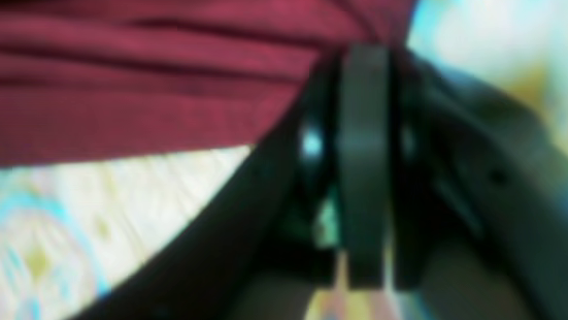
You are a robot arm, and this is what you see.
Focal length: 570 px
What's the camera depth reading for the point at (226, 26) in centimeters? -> about 14.5 cm
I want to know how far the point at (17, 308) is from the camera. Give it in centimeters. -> about 22.5 cm
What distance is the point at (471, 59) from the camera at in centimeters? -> about 11.0 cm
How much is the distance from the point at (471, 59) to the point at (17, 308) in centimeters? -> about 19.0 cm
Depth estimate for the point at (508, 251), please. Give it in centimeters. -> about 6.6 cm
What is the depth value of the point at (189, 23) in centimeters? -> about 15.3 cm
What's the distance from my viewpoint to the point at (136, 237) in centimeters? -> about 18.2 cm
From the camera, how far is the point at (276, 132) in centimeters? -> about 9.6 cm
